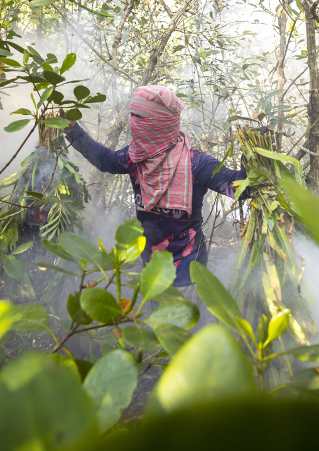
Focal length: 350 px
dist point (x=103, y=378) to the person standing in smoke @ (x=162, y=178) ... 107.2 cm.
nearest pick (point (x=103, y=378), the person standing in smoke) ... Point (x=103, y=378).
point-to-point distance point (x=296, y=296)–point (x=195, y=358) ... 48.5 cm.
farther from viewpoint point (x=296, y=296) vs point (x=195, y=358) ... Point (x=296, y=296).
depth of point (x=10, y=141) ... 200.7 cm.
